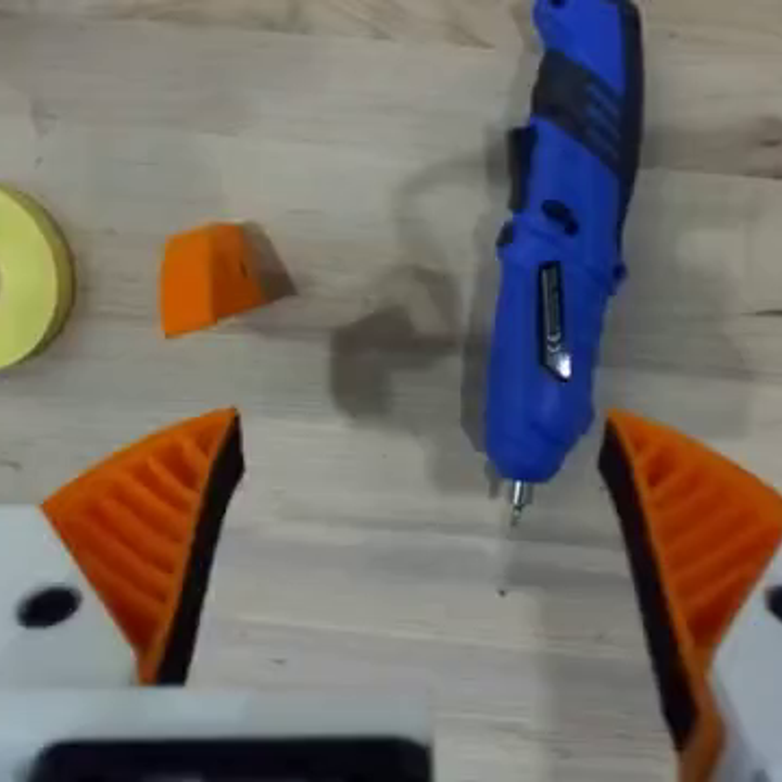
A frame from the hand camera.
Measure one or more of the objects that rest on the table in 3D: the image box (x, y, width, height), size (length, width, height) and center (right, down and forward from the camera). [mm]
orange plastic block: [159, 224, 108, 113], [37, 27, 87], [-74, -50, 333] mm

